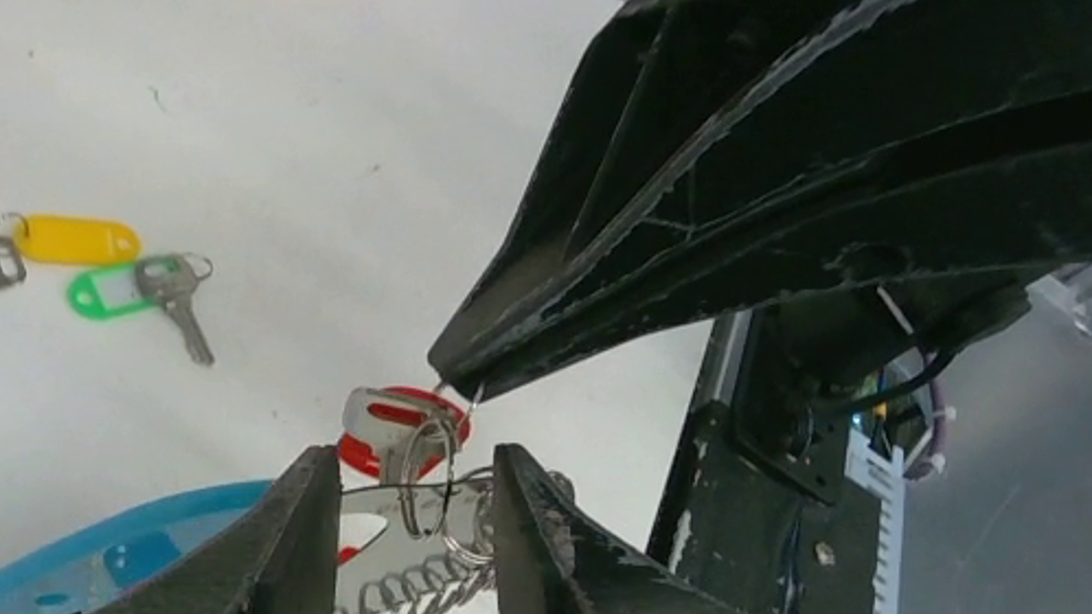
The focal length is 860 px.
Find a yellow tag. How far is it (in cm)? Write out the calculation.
Location: (49, 240)
Endpoints: (14, 236), (141, 246)
Apparent span = sqrt((141 - 14)**2 + (246 - 236)**2) = 127 px
Actual span ~ 4.8 cm
Distance = focal length * actual span / apparent span = 860 * 4.8 / 127 = 32.5 cm
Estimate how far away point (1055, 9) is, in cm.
8.9
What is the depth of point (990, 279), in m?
0.379
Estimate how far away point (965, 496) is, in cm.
50.4
